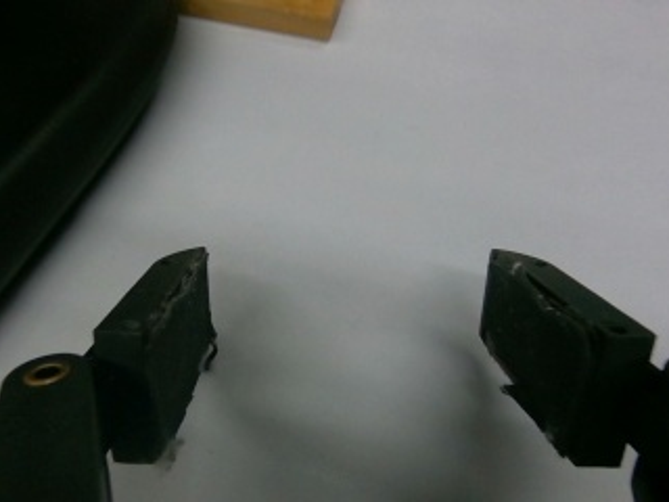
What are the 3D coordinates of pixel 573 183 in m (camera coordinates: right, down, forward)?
(0.073, -0.021, 0.143)

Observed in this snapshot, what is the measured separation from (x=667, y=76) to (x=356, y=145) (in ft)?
0.403

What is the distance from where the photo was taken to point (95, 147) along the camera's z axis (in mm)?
115

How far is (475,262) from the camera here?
4.97 inches

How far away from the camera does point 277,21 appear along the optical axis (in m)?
0.167

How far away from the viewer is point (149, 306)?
0.068m

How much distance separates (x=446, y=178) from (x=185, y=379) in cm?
9.8

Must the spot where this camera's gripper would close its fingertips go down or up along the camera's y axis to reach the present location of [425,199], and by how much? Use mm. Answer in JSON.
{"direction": "up", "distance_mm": 22}

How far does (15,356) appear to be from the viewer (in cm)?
10.3

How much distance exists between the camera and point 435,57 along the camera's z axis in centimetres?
17.0

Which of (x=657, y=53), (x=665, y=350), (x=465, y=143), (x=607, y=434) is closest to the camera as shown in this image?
(x=607, y=434)

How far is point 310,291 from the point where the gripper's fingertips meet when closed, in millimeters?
10

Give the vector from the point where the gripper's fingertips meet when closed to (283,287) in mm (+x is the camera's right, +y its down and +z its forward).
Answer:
(-15, 3, 5)

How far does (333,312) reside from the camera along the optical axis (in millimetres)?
115

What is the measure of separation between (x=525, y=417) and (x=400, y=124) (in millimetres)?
94

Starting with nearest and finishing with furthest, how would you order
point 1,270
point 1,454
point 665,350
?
point 1,454 → point 1,270 → point 665,350

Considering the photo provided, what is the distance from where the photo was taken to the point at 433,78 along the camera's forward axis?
0.537ft

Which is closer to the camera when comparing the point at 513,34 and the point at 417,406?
the point at 417,406

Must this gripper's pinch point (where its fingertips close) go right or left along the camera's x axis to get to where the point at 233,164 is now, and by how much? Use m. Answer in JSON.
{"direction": "left", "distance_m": 0.033}

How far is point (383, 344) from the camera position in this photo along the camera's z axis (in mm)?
112

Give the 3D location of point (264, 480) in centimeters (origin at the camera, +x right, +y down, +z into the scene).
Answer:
(-1.5, 4.8, 9.5)

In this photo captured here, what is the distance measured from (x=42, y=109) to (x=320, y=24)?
10.0cm

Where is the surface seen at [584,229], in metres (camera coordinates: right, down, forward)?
(0.072, -0.006, 0.135)

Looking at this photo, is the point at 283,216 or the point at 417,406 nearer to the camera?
the point at 417,406

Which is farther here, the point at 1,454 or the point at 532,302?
the point at 532,302

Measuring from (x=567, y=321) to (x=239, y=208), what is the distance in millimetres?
89

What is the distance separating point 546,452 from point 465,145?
0.091 meters
